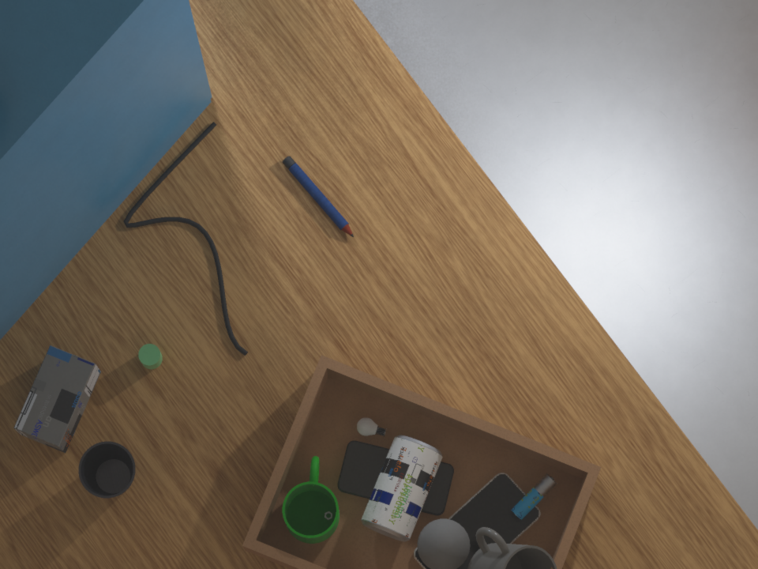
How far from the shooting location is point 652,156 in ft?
12.863

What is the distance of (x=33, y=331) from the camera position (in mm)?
3119

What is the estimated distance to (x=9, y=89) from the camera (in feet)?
8.502

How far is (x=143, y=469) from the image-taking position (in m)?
3.085

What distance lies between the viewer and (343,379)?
3.075m

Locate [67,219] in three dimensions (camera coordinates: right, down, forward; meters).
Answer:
(-0.387, -0.081, 2.980)

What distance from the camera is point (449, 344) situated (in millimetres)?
3118

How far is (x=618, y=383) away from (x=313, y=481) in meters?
0.423

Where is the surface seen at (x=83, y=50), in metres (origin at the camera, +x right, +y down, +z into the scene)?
(-0.321, -0.254, 2.600)

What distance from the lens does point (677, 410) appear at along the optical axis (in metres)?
3.841

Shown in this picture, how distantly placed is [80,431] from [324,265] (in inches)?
15.06

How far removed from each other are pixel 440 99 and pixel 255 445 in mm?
1022

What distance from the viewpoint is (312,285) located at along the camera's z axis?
10.276 ft

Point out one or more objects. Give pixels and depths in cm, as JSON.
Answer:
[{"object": "battery", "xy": [534, 496], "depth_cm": 304.5}, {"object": "can", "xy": [402, 487], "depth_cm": 301.3}]

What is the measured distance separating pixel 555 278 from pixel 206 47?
55.7 cm

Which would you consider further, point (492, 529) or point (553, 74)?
point (553, 74)

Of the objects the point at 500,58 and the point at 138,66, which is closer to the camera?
the point at 138,66

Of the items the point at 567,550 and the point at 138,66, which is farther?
the point at 567,550
